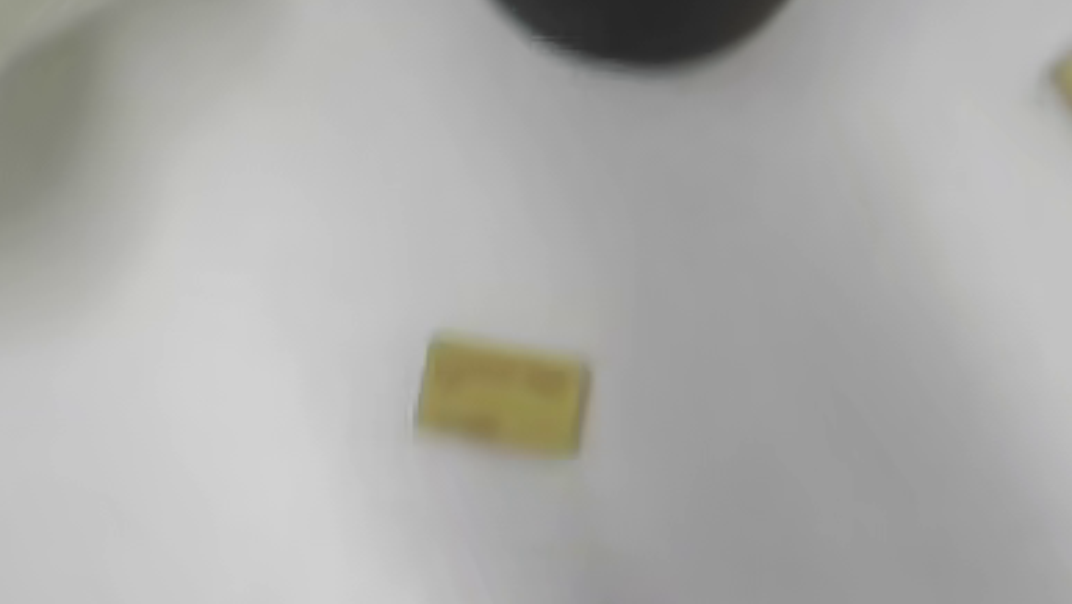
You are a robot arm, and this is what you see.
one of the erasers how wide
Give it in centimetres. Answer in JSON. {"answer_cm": 2.1}
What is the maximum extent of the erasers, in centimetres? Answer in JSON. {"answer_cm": 3.3}
